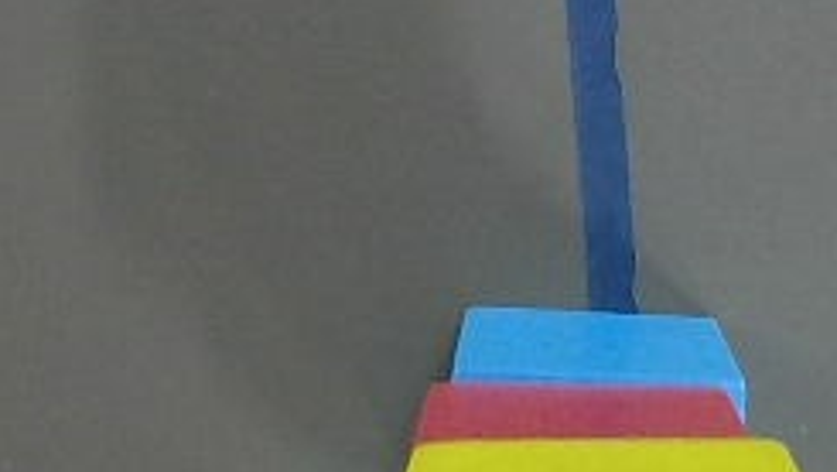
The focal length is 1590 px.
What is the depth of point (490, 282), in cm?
31.5
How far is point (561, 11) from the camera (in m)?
0.313
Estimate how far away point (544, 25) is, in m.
0.313
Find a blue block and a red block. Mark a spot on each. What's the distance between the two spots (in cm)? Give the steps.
Blue block: pixel (510, 347), depth ≈ 28.6 cm
Red block: pixel (462, 408), depth ≈ 24.9 cm
Gap across the image ≈ 0.7 cm
Depth gap = 28.6 - 24.9 = 3.7 cm
Straight-line distance = √(gap across the image² + depth gap²) = √(0.7² + 3.7²) = 3.8 cm
